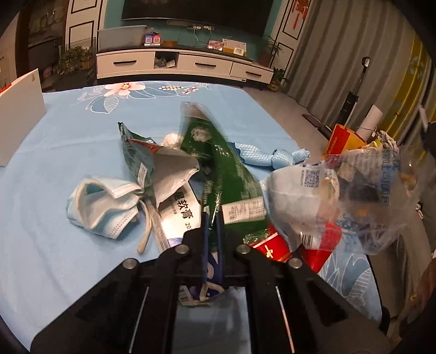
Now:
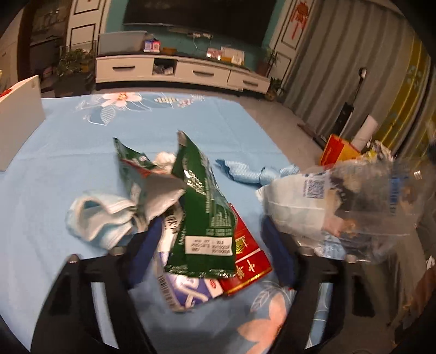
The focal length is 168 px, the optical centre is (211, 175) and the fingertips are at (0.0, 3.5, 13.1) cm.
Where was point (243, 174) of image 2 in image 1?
[255, 156]
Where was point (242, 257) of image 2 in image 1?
[258, 242]
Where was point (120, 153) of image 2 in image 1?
[125, 135]
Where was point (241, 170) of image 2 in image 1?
[252, 153]
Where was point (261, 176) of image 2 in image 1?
[273, 158]
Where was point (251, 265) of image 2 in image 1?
[270, 251]
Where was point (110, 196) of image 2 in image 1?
[114, 180]
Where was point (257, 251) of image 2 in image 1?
[275, 235]
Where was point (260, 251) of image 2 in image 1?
[277, 235]
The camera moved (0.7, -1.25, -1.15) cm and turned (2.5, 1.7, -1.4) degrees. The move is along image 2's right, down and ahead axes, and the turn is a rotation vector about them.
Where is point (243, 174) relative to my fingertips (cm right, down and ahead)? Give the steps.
Same point in image 1: (255, 156)
Lens distortion: small
With the camera's turn undone = (255, 156) rotated by (-2.5, -1.7, 1.4) degrees = (250, 165)
Shift in y = 165 − 174 = -9 px, too small to triangulate
Depth by eye ≈ 23.8 cm
Right of the camera ≈ 4.7 cm
Down from the camera ≈ -0.2 cm
Offset = (right, down, depth) − fingertips = (4.7, -0.2, 23.8) − (0.0, 3.5, 13.1) = (4.7, -3.7, 10.7) cm
Between the fingers? no
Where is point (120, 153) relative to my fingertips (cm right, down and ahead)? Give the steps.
Same point in image 1: (125, 135)
Lens distortion: too large to triangulate
Depth by eye ≈ 16.6 cm
Right of the camera ≈ -10.0 cm
Down from the camera ≈ -2.5 cm
Offset = (right, down, depth) − fingertips = (-10.0, -2.5, 16.6) − (0.0, 3.5, 13.1) = (-10.0, -6.0, 3.5) cm
Between the fingers? no
